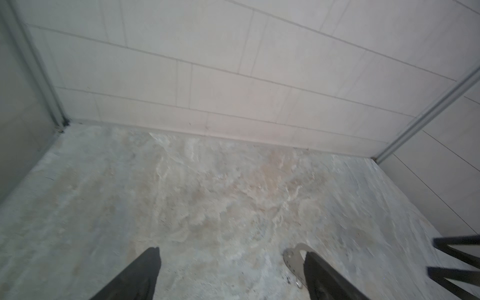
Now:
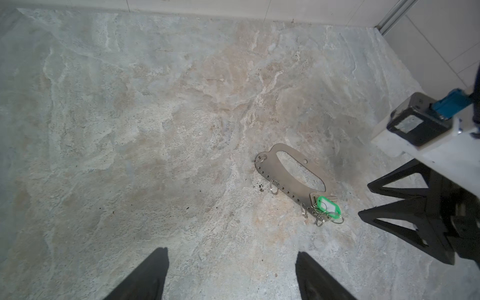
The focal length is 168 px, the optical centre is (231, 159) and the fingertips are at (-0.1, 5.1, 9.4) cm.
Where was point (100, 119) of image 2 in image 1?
[182, 205]
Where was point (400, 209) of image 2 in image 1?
out of view
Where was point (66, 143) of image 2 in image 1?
[161, 219]
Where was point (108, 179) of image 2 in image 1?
[183, 250]
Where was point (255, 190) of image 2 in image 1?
[284, 281]
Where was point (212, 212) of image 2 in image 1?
[250, 294]
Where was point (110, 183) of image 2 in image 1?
[183, 253]
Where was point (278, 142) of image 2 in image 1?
[300, 242]
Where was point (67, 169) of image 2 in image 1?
[159, 237]
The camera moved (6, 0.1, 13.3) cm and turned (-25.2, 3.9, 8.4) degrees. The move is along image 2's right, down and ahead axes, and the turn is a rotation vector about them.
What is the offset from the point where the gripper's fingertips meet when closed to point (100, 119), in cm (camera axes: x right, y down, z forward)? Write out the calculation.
In image 1: (182, 205)
Lens distortion: small
With the camera's turn undone = (182, 205) rotated by (25.2, -3.9, -8.4) degrees = (173, 138)
Disparity in x = 173 - 100 = 73 px
Pixels from centre = 173 - 231 = -58 px
Depth = (focal length * move right - pixels from centre * move ahead) / disparity = (168 * 6 - (-58) * 13.3) / 73 = (1008 - (-771.4)) / 73 = 1779.4 / 73 = 24.4 cm
Right of the camera ≈ -19.0 cm
Down from the camera ≈ -5.4 cm
Offset = (right, down, depth) - fingertips = (-19.0, -5.4, 24.4) - (-0.1, 5.1, 9.4) = (-18.9, -10.5, 15.0) cm
Would the fingertips close on that exact spot? no
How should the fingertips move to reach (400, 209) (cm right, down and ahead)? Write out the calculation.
In image 1: out of view, so can't triangulate
Depth ≈ 17.7 cm
Right of the camera ≈ 17.9 cm
Down from the camera ≈ 5.0 cm
Offset = (right, down, depth) - fingertips = (17.9, 5.0, 17.7) - (-0.1, 5.1, 9.4) = (18.0, -0.1, 8.3) cm
Would the fingertips close on that exact spot? no
